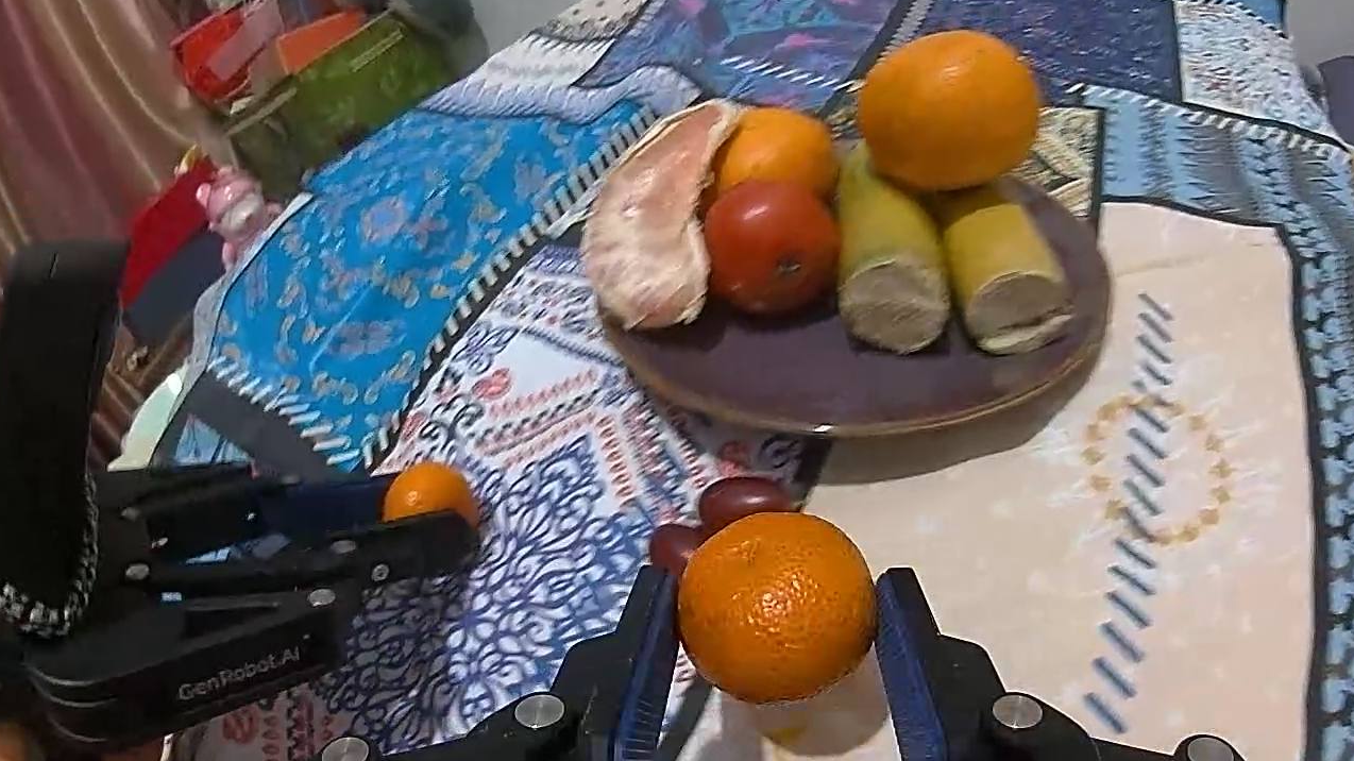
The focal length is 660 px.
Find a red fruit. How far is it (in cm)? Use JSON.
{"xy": [775, 240], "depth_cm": 21.0}
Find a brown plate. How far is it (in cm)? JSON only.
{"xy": [798, 374], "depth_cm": 21.4}
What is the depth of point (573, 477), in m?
0.213
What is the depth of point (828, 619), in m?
0.107
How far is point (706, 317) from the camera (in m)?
0.240
